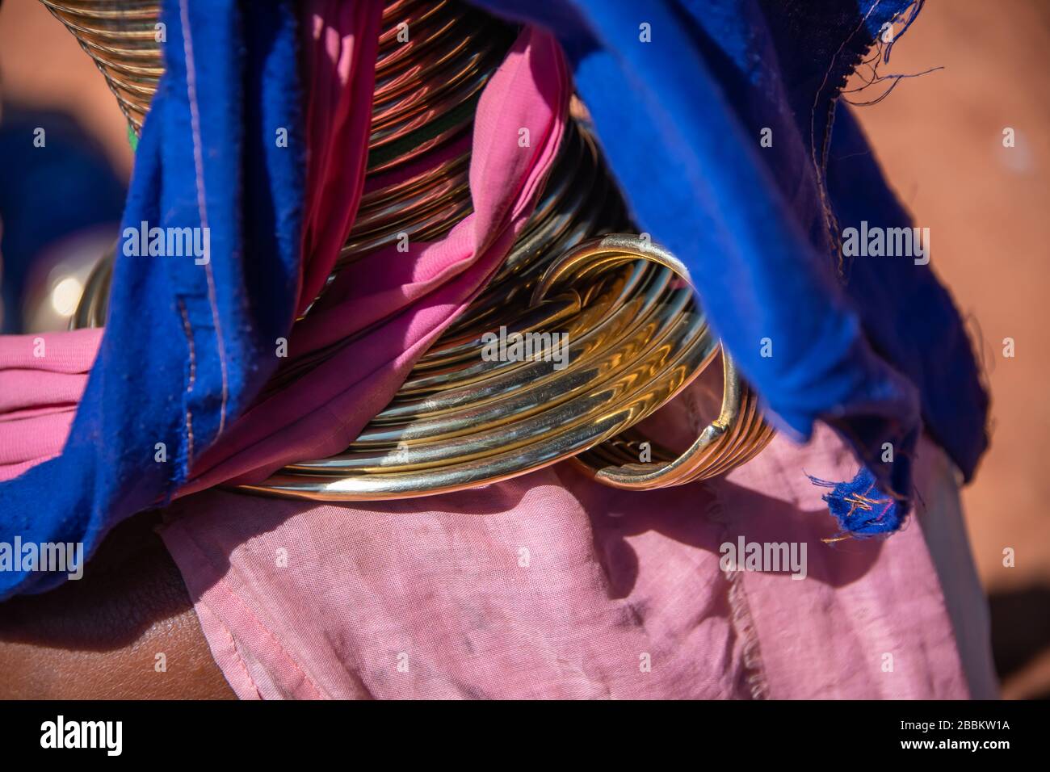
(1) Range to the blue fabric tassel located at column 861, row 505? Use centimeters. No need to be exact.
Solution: 44 centimeters
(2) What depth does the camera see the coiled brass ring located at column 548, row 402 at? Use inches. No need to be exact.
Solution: 17 inches
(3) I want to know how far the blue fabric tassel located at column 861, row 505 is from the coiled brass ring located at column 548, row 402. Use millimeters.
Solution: 113 millimeters
